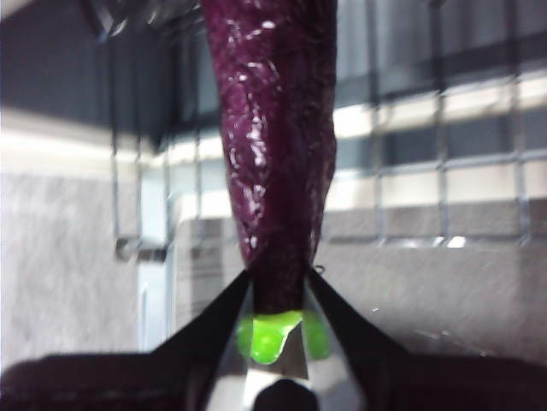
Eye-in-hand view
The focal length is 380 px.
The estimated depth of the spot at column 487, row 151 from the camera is 0.171 metres.
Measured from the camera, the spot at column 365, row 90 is 0.200 metres away.
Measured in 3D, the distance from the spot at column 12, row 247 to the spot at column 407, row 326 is 0.431 metres.
